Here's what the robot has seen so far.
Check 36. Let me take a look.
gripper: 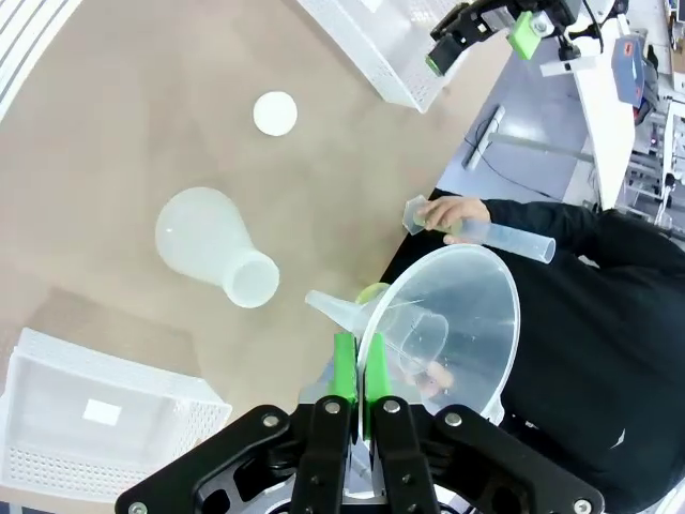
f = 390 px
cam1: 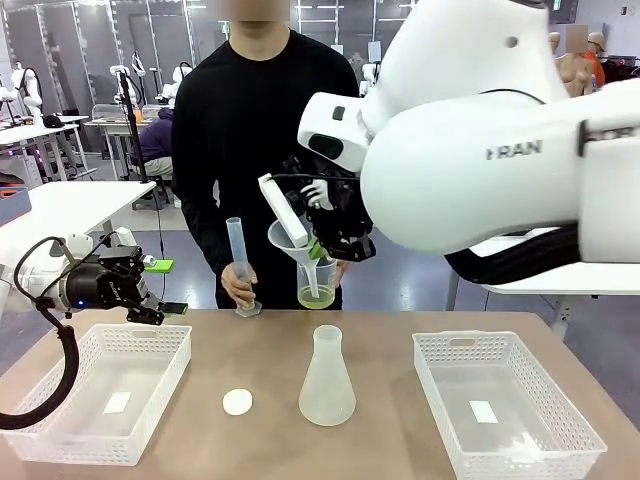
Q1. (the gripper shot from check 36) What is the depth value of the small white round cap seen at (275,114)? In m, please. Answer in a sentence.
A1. The small white round cap seen at (275,114) sits 0.438 m from the camera.

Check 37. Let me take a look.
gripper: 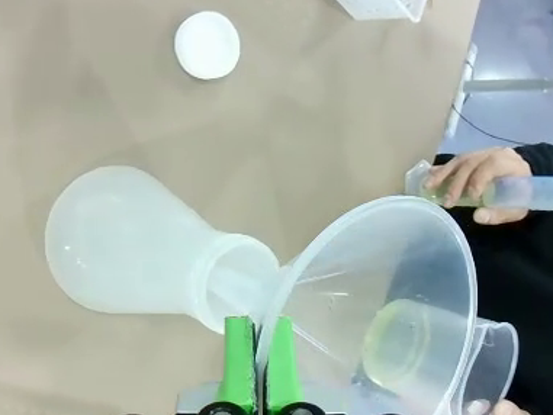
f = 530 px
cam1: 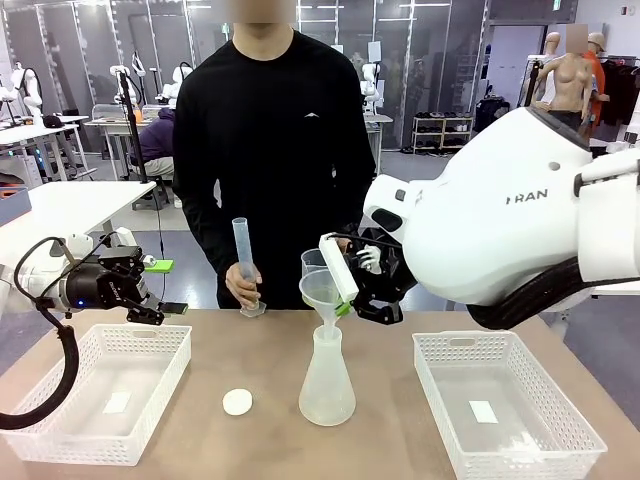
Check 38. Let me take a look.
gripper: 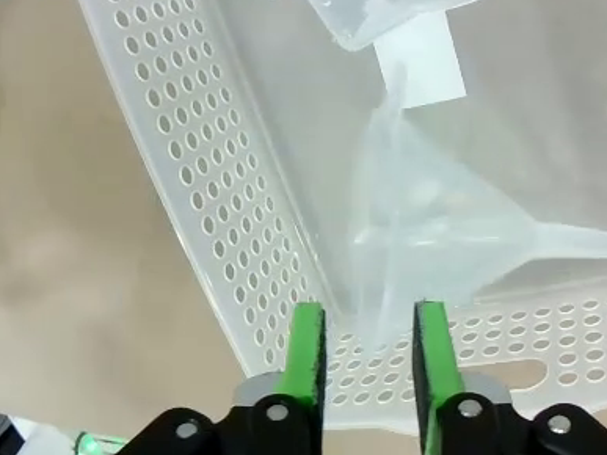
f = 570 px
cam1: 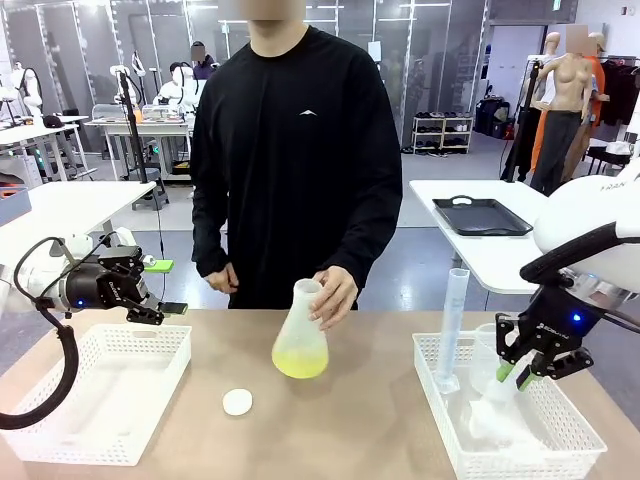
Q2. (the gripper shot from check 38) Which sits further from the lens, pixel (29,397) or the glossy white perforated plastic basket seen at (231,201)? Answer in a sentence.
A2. Looking at the glossy white perforated plastic basket seen at (231,201) and pixel (29,397), the one further back is pixel (29,397).

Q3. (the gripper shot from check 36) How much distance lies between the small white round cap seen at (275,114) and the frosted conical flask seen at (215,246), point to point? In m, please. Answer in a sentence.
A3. The distance from the small white round cap seen at (275,114) to the frosted conical flask seen at (215,246) is 0.201 m.

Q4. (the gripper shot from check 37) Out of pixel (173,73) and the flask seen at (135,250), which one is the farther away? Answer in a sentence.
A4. Comparing how far pixel (173,73) and the flask seen at (135,250) are from the camera, the farther is pixel (173,73).

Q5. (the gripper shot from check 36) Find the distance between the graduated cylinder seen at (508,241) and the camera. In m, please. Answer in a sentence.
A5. Seen from the camera, the graduated cylinder seen at (508,241) lies at a depth of 0.527 m.

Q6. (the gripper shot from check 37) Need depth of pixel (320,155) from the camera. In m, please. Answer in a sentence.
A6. The image puts pixel (320,155) at a depth of 0.494 m.

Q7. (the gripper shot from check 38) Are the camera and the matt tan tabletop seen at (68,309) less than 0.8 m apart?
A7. yes

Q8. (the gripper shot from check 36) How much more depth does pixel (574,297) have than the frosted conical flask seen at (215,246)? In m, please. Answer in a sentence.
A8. The extra depth of pixel (574,297) over the frosted conical flask seen at (215,246) is 0.250 m.

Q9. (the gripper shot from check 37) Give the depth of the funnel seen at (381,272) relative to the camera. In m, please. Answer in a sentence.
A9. The z-distance from the camera to the funnel seen at (381,272) is 0.195 m.

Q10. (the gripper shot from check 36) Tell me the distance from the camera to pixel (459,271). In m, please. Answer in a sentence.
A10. The scene depth at pixel (459,271) is 0.183 m.

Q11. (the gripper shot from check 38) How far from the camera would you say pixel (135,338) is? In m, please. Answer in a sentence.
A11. The scene depth at pixel (135,338) is 0.412 m.

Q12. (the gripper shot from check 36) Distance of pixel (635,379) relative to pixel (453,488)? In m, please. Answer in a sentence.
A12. The straight-line distance between pixel (453,488) and pixel (635,379) is 0.583 m.

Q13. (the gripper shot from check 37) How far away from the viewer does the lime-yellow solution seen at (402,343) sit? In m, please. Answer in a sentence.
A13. The z-distance from the camera to the lime-yellow solution seen at (402,343) is 0.197 m.

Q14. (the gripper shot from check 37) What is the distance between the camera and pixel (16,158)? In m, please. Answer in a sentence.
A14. The camera is separated from pixel (16,158) by 0.320 m.

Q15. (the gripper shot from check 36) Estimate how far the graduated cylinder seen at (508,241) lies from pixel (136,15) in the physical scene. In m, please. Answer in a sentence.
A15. Between pixel (136,15) and the graduated cylinder seen at (508,241), the distance is 0.556 m.

